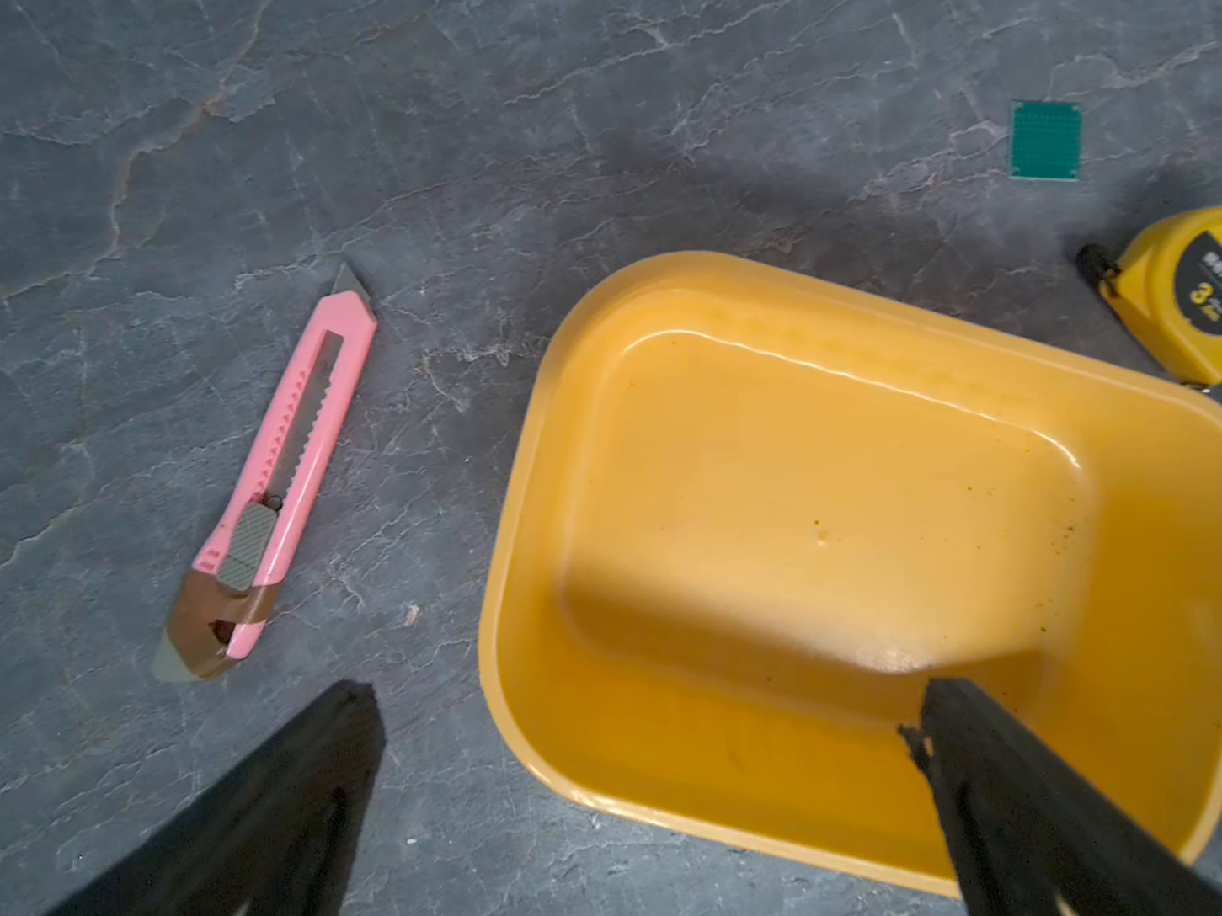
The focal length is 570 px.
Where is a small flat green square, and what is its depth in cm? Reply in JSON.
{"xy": [1046, 139], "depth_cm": 23.7}
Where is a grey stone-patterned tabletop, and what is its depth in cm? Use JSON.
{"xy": [88, 170], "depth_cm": 22.4}
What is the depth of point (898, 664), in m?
0.241
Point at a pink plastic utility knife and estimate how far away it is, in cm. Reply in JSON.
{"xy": [280, 466], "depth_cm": 22.2}
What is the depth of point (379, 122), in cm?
22.8
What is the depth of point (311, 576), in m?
0.232
